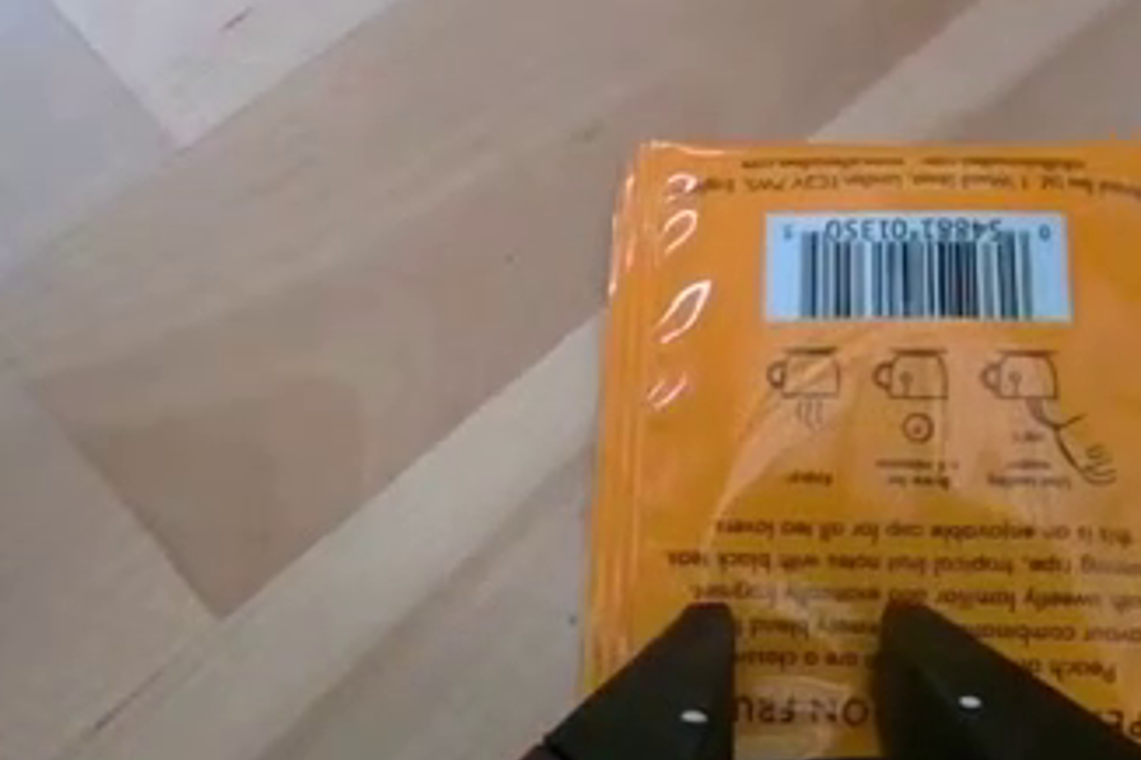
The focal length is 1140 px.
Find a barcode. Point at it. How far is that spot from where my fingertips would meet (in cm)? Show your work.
Where the fingertips would meet: at (784, 669), depth ≈ 11.0 cm
Barcode: at (922, 260), depth ≈ 10.4 cm
Ahead = object depth - fingertip depth = 10.4 - 11.0 = -0.6 cm
Right of the fingertips ≈ 1.2 cm
Down from the fingertips ≈ -3.8 cm
Distance = sqrt(ahead^2 + right^2 + down^2) = sqrt((-0.6)^2 + 1.2^2 + (-3.8)^2) = 4.0 cm
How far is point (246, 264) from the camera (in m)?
0.104
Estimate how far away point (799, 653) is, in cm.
9.6
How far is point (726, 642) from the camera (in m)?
0.094
